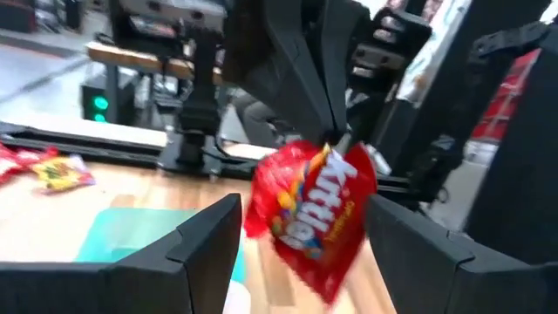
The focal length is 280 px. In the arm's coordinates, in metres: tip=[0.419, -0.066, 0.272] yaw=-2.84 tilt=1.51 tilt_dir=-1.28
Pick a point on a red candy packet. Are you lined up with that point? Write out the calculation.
Red candy packet: at (315, 184)
Where the gripper would land if it went straight down: (306, 208)
Error right in the image ≈ 0.001 m
Error up in the image ≈ 0.002 m
Image right, in the arm's axes = (cos(yaw), sin(yaw)) = (cos(-2.84), sin(-2.84)) = (-0.955, -0.297)
Image up, in the arm's axes = (-sin(yaw), cos(yaw)) = (0.297, -0.955)
Move = error right × image right + error up × image up = 0.001 × (-0.955, -0.297) + 0.002 × (0.297, -0.955) = (0.000, -0.002) m
Target = tip + move = (0.419, -0.066) + (0.000, -0.002) = (0.419, -0.068) m
Distance to move = √(0.000² + (-0.002)²) = 0.002 m
Lined up (within 0.02 m)? 0.002 < 0.02, so yes
